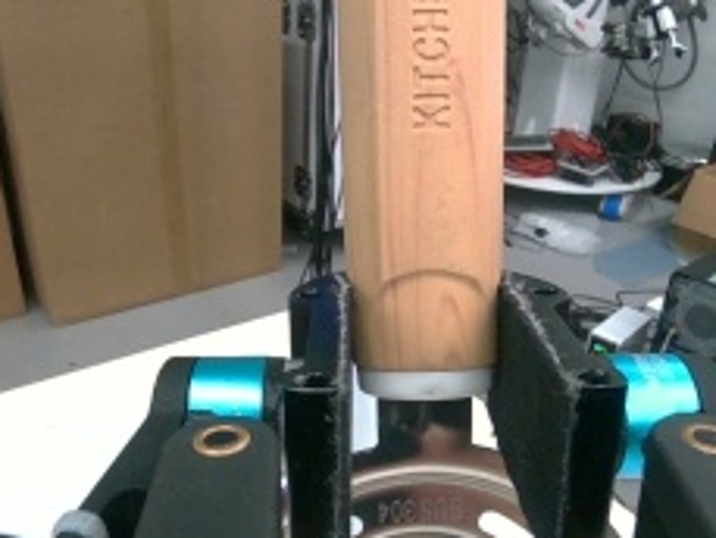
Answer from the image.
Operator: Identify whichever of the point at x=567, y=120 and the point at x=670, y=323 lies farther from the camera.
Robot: The point at x=567, y=120.
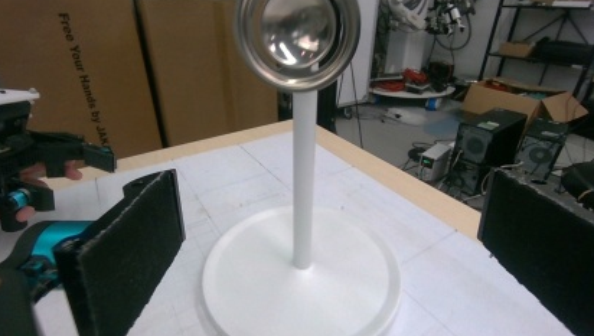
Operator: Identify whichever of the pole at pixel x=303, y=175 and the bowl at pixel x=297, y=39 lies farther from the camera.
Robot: The pole.
